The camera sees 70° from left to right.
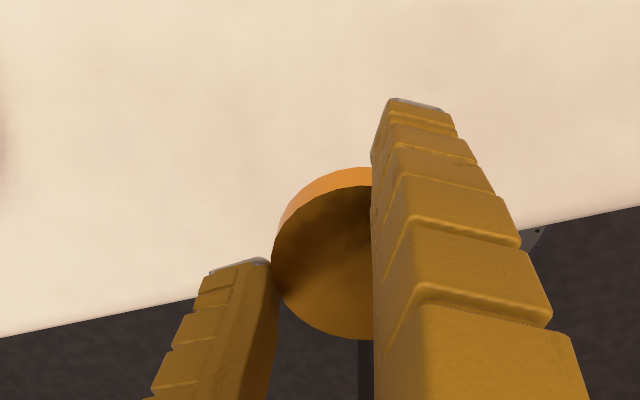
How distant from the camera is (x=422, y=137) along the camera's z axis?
9.3 cm

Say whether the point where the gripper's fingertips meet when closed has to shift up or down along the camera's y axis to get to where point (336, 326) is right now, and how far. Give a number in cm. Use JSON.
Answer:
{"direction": "down", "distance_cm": 2.2}

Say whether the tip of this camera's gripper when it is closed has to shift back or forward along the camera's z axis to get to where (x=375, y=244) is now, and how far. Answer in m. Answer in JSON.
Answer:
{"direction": "back", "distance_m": 0.052}

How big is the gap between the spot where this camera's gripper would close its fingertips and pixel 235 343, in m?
0.046

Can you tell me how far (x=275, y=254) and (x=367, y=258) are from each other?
0.027m

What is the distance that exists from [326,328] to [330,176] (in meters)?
0.050

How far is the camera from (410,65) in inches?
10.12

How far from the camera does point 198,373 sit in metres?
0.107

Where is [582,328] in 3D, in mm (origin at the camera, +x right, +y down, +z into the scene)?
(740, 362, 1294)

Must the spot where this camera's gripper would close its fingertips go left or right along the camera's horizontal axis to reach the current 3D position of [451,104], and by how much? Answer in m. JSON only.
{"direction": "right", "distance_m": 0.063}

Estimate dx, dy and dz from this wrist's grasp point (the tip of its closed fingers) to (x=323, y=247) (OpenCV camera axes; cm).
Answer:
(-1.3, -0.5, -0.7)

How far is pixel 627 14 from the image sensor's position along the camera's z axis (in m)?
0.237

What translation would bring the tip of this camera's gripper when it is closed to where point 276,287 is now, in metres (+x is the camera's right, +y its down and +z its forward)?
(-0.027, 0.008, 0.001)

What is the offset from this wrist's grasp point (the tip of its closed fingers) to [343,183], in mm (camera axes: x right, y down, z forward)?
(-7, -23, -14)

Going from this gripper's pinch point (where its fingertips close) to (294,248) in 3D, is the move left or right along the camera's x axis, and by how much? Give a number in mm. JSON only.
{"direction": "left", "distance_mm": 21}

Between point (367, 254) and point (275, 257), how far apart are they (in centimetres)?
2.7

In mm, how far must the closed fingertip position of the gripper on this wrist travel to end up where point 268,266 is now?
30

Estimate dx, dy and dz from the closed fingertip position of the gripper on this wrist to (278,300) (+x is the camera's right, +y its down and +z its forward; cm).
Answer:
(-2.7, 1.3, 0.3)

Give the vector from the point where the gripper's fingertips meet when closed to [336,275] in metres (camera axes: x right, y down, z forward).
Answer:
(-0.009, 0.004, -0.003)

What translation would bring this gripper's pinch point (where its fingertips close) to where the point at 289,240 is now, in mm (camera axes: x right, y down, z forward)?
(-22, -7, -8)
